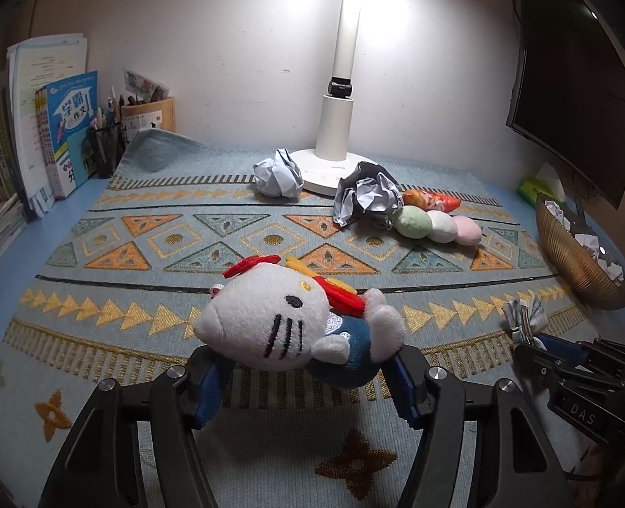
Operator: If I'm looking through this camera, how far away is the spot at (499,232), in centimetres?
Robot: I'd estimate 30.8 centimetres.
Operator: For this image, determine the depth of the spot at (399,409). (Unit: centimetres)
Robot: Maybe 7.5 centimetres.
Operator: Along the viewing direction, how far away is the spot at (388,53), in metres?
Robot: Depth: 0.316 metres.
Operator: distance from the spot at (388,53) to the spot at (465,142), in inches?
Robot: About 9.6 inches, straight-line.
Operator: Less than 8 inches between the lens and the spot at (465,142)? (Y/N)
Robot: N
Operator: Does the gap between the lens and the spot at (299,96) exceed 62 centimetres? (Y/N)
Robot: N
